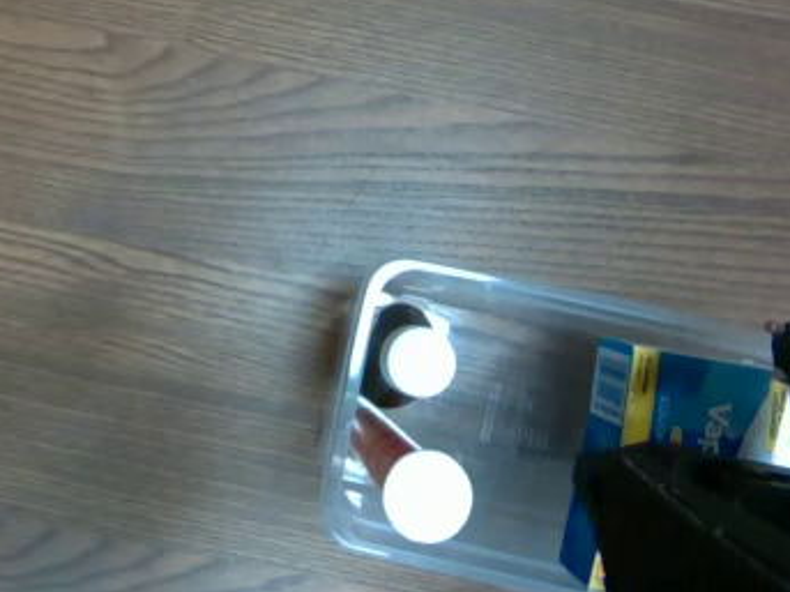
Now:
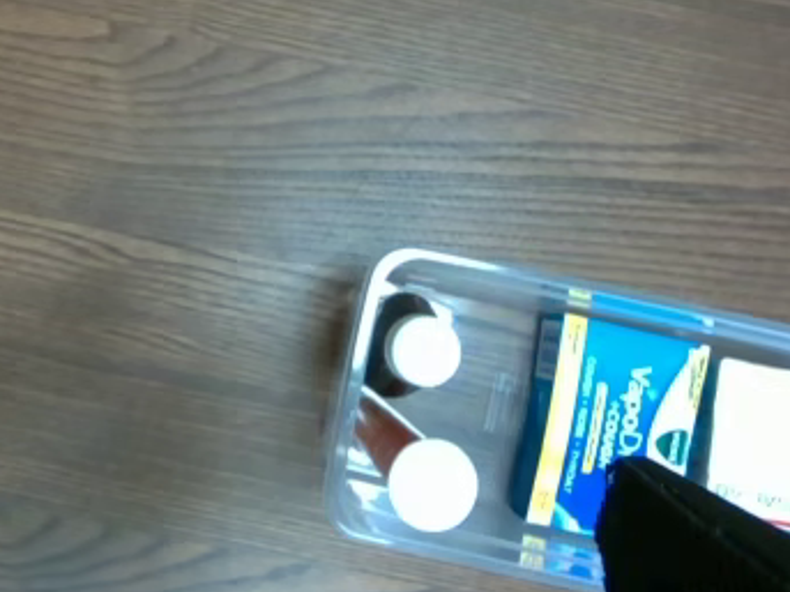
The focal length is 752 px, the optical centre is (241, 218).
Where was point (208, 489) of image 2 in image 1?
[204, 500]
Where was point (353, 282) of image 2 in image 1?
[349, 292]
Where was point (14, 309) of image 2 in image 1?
[11, 320]
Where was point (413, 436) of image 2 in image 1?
[408, 447]
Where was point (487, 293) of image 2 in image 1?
[482, 304]
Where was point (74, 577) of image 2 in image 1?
[70, 588]
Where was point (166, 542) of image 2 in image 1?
[163, 553]
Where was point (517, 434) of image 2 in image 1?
[513, 444]
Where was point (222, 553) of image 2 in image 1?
[218, 564]
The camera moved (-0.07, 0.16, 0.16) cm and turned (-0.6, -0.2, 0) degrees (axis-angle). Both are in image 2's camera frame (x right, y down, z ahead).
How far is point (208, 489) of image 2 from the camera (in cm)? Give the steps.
In image 1: (204, 500)
Lens distortion: small
With the camera's turn undone = (204, 500) rotated by (0.6, 0.2, 0) degrees = (207, 491)
Disparity in y = 491 - 489 = 2 px, too small to triangulate
Depth by eye ≈ 41.8 cm
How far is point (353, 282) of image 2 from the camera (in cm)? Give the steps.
In image 1: (349, 292)
Lens distortion: small
With the camera's turn undone = (349, 292) rotated by (0.6, 0.2, 0) degrees = (352, 284)
Disparity in y = 284 - 282 = 2 px, too small to triangulate
Depth by eye ≈ 43.3 cm
